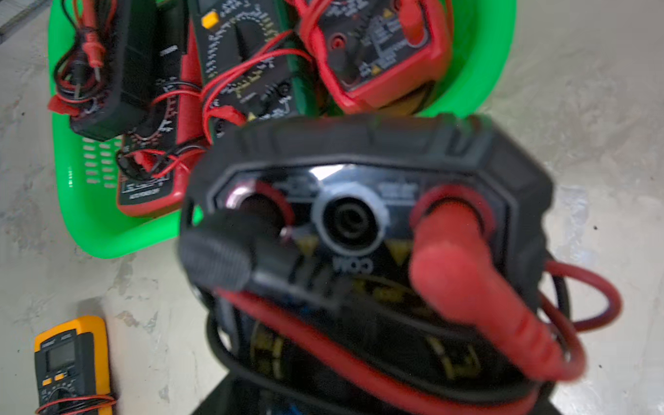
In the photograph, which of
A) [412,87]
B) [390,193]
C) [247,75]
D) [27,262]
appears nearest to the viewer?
[390,193]

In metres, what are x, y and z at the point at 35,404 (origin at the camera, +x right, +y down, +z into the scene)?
(-0.398, 0.249, 0.520)

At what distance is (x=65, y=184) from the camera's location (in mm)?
321

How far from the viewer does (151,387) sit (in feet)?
1.33

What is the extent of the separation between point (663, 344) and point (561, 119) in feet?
0.49

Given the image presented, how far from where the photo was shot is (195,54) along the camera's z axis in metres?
0.30

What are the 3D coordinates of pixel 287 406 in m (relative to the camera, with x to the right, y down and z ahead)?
(-0.009, 0.041, 0.077)

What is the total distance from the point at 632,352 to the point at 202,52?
36.0cm

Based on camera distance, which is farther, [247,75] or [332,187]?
[247,75]

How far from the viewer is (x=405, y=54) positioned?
16.9 cm

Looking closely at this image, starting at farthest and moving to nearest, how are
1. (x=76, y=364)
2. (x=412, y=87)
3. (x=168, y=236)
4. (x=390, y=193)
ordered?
(x=76, y=364)
(x=168, y=236)
(x=412, y=87)
(x=390, y=193)

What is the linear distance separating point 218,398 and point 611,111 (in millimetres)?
264

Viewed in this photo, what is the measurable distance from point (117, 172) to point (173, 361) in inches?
7.69

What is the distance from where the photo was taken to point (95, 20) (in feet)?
0.92

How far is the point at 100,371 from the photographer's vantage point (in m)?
0.43

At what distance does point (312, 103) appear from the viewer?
0.732ft

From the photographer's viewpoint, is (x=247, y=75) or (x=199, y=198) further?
(x=247, y=75)

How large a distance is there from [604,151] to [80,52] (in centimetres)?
38.5

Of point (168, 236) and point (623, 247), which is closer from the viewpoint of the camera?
point (623, 247)

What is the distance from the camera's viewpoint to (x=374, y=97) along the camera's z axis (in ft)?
0.62

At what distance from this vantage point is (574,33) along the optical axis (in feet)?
0.69

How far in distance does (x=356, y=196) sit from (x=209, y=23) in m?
0.26

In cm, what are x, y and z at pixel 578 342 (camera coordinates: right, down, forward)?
(5.2, 2.7, 6.4)
